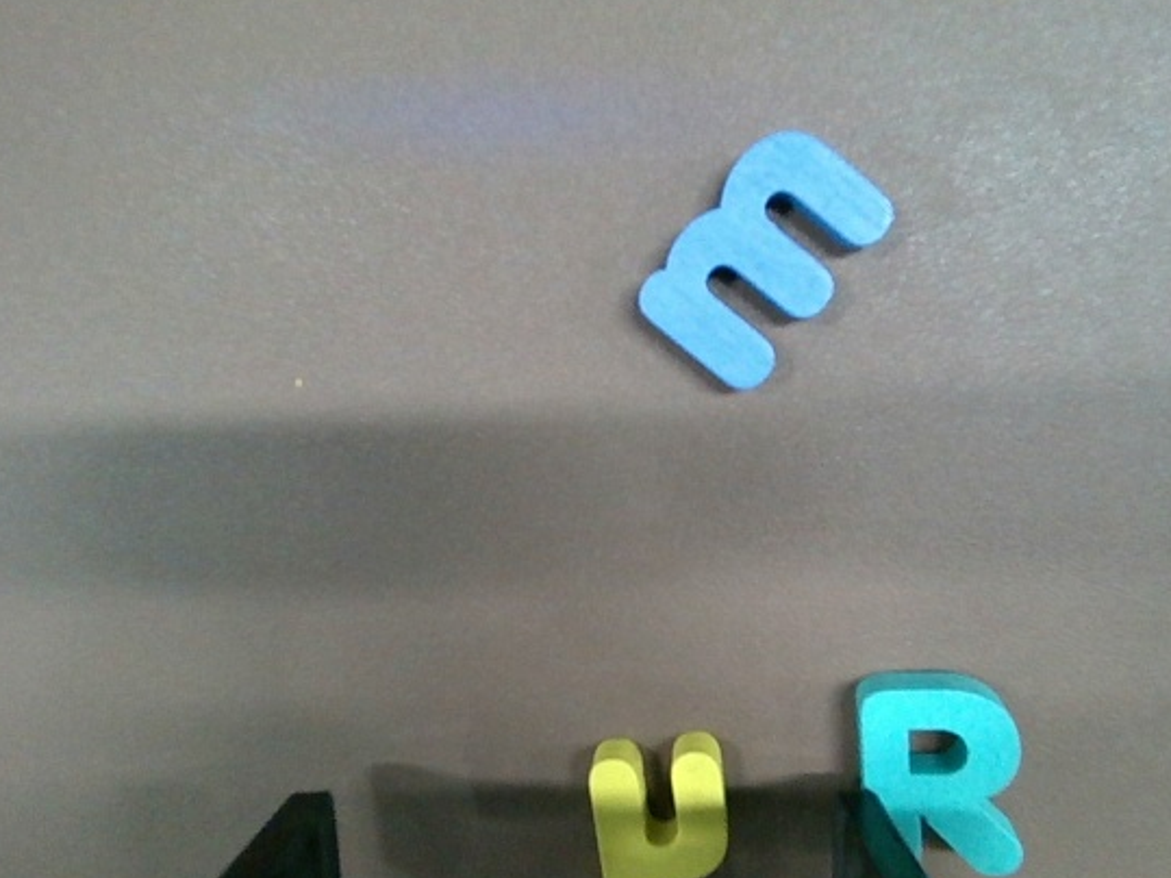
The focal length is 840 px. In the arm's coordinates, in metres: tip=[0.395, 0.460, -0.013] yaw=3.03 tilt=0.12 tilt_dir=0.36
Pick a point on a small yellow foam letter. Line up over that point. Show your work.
Small yellow foam letter: at (648, 850)
Spot straight below the gripper: (585, 800)
Error right in the picture ≈ 0.013 m
Error up in the picture ≈ 0.000 m
Picture right, in the arm's axes = (cos(yaw), sin(yaw)) = (cos(3.03), sin(3.03)) = (-0.994, 0.111)
Picture up, in the arm's axes = (-sin(yaw), cos(yaw)) = (-0.111, -0.994)
Move = error right × picture right + error up × picture up = 0.013 × (-0.994, 0.111) + 0.000 × (-0.111, -0.994) = (-0.013, 0.001) m
Target = tip + move = (0.395, 0.460) + (-0.013, 0.001) = (0.382, 0.461) m
Length of the move = √((-0.013)² + 0.001²) = 0.013 m
Already lined up (within 0.02 m)? 0.013 < 0.02, so yes
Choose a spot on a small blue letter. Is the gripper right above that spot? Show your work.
Small blue letter: at (937, 789)
Spot straight below the gripper: (585, 800)
Error right in the picture ≈ 0.062 m
Error up in the picture ≈ 0.014 m
Picture right, in the arm's axes = (cos(yaw), sin(yaw)) = (cos(3.03), sin(3.03)) = (-0.994, 0.111)
Picture up, in the arm's axes = (-sin(yaw), cos(yaw)) = (-0.111, -0.994)
Move = error right × picture right + error up × picture up = 0.062 × (-0.994, 0.111) + 0.014 × (-0.111, -0.994) = (-0.063, -0.007) m
Target = tip + move = (0.395, 0.460) + (-0.063, -0.007) = (0.332, 0.453) m
Length of the move = √((-0.063)² + (-0.007)²) = 0.063 m
Lined up (within 0.02 m)? 0.063 ≥ 0.02, so no
